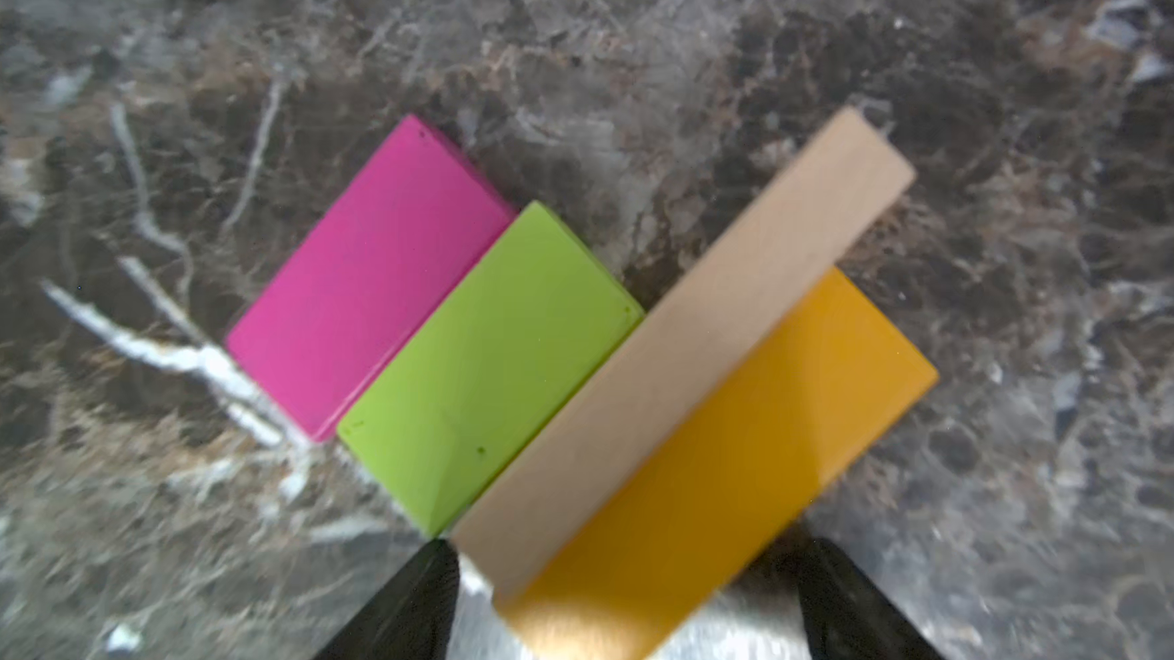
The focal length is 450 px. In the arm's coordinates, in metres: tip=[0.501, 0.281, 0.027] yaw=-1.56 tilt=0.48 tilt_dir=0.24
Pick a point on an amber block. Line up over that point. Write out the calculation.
Amber block: at (740, 445)
Going straight down, the gripper lands at: (627, 558)
Offset right in the picture ≈ 0.022 m
Offset up in the picture ≈ 0.026 m
Picture right, in the arm's axes = (cos(yaw), sin(yaw)) = (cos(-1.56), sin(-1.56)) = (0.011, -1.000)
Picture up, in the arm's axes = (-sin(yaw), cos(yaw)) = (1.000, 0.011)
Move = offset right · picture right + offset up · picture up = 0.022 · (0.011, -1.000) + 0.026 · (1.000, 0.011) = (0.026, -0.022) m
New position = tip + move = (0.501, 0.281) + (0.026, -0.022) = (0.527, 0.259) m
Distance to move = √(0.026² + (-0.022)²) = 0.034 m
Lined up before moving (within 0.02 m)? 0.034 ≥ 0.02, so no
